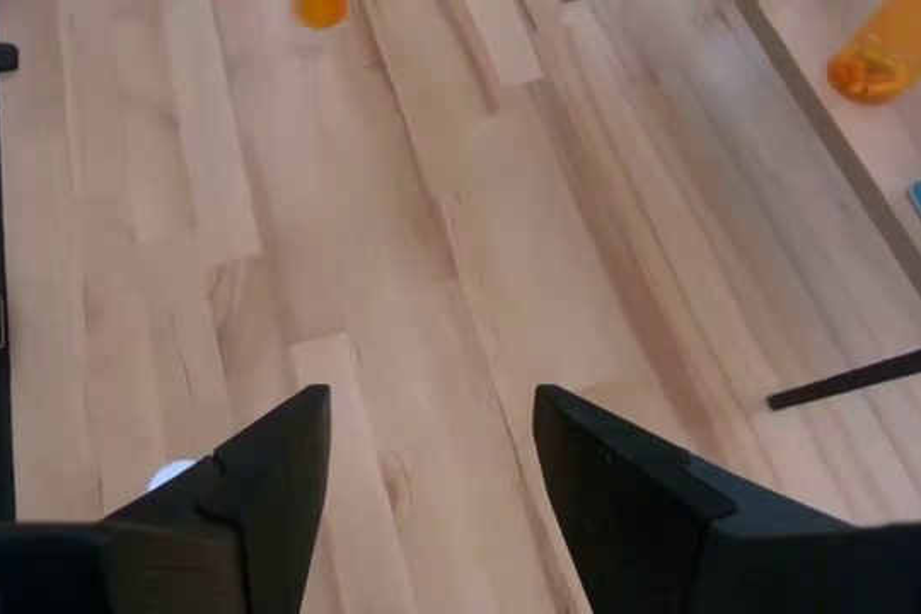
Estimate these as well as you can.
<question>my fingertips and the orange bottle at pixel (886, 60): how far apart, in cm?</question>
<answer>Roughly 33.0 cm.</answer>
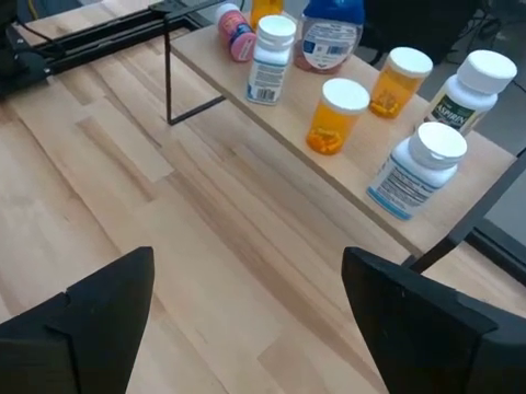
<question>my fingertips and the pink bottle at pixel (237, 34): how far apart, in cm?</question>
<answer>Roughly 39.9 cm.</answer>
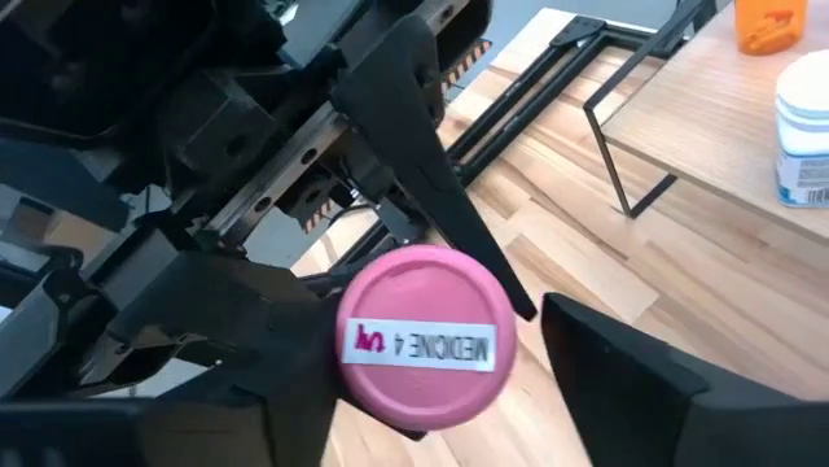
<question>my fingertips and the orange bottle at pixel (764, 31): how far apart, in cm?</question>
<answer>Roughly 36.1 cm.</answer>
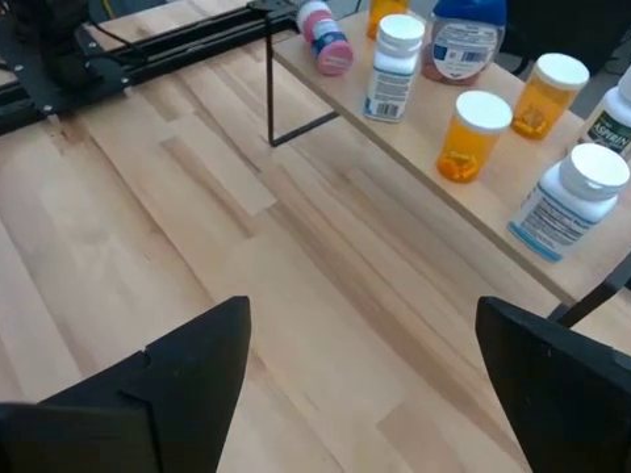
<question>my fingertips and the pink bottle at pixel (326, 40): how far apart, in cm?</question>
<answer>Roughly 38.0 cm.</answer>
